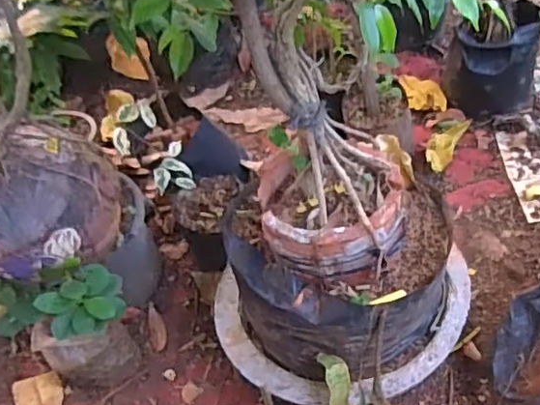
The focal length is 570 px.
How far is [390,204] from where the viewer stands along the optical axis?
65.1 cm

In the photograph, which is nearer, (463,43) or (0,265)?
(0,265)

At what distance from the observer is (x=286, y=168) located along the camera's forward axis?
73.4cm

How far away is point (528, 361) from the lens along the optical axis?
0.693m

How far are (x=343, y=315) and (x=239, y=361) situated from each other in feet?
0.671

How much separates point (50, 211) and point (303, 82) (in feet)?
1.230

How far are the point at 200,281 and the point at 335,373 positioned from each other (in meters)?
0.329

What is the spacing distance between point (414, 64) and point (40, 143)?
2.494ft

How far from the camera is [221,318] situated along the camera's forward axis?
0.847 meters

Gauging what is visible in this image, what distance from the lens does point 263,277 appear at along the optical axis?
0.726 meters

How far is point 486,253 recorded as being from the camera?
0.898 m

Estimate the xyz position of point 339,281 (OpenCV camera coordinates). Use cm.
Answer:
(8.8, 9.7, 69.0)

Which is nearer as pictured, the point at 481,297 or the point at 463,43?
the point at 481,297

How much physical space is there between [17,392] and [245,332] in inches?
13.97

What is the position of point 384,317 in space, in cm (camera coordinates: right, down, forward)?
(13.7, 13.6, 65.1)

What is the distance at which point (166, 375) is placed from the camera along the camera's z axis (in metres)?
0.895

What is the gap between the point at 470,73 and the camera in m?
1.061

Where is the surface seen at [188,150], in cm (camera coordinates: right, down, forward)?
(-12.1, -8.2, 106.1)

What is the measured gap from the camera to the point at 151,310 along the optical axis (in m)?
0.979

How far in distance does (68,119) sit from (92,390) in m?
0.534

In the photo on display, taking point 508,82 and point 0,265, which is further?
point 508,82
